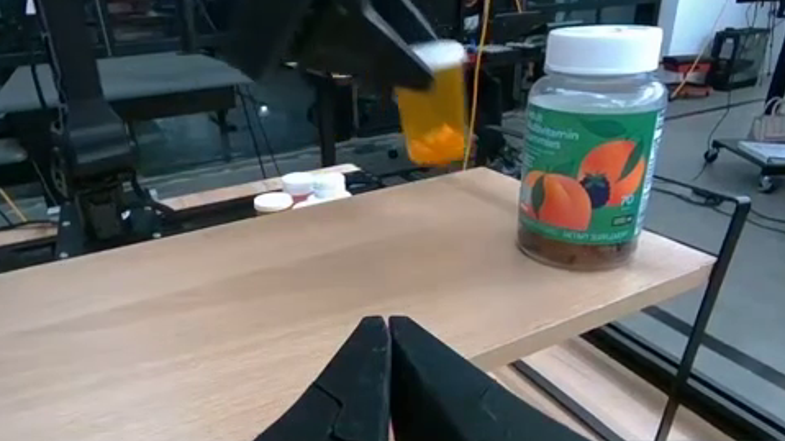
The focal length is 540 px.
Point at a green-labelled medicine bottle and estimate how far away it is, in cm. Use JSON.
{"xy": [590, 146], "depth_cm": 25.4}
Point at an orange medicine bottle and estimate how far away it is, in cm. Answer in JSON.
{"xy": [433, 115], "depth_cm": 33.4}
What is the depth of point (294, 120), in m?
3.49
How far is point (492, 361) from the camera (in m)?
0.23
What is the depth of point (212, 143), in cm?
350.7
